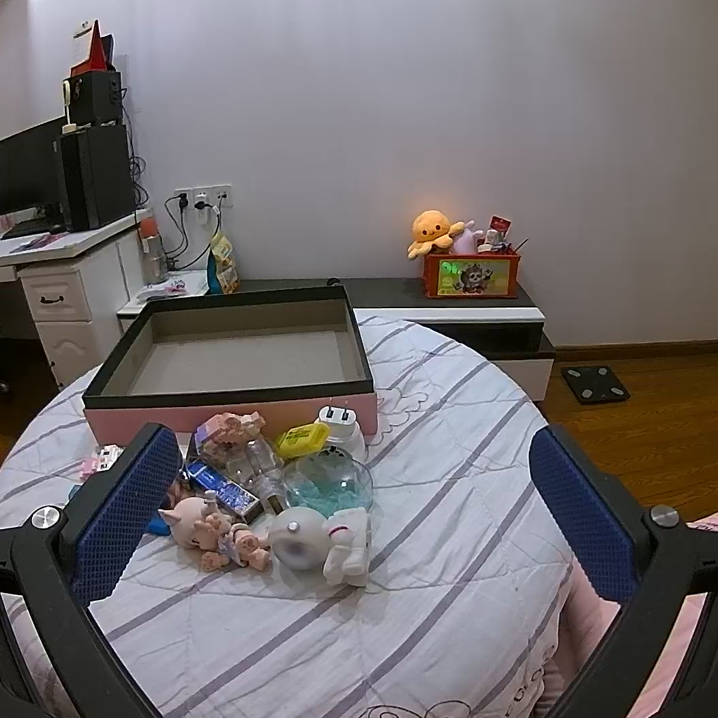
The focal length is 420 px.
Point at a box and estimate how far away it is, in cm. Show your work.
Position in the image: (489, 274)
Opposite edges: (471, 254), (471, 297)
Span in the image = 297 - 254 = 43 px
Actual span: about 14.9 cm
Depth = focal length * actual span / span in the image = 420 * 14.9 / 43 = 145.5 cm
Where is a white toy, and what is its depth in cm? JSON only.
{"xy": [350, 526], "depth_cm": 23.3}
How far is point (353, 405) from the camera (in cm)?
36.4
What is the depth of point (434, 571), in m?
0.238
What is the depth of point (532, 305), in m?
1.348
